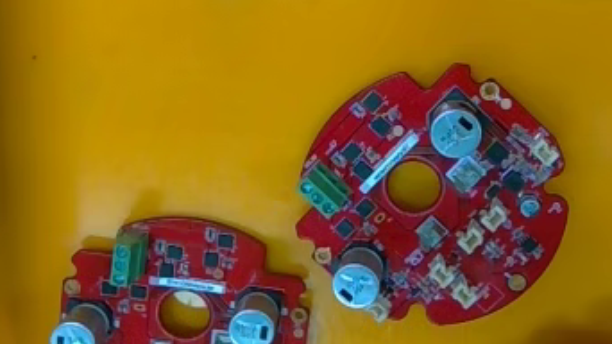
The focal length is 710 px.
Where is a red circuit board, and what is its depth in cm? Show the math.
Location: (512, 158)
Edges: (343, 106), (525, 288)
Size in the image = sqrt((525 - 343)^2 + (288 - 106)^2) = 257 px
Physical size ≈ 9.1 cm
Distance from the camera = focal length * physical size / size in the image = 710 * 9.1 / 257 = 25.1 cm
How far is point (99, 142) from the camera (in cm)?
24.9
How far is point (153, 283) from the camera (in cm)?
25.8
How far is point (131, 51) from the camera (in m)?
0.239
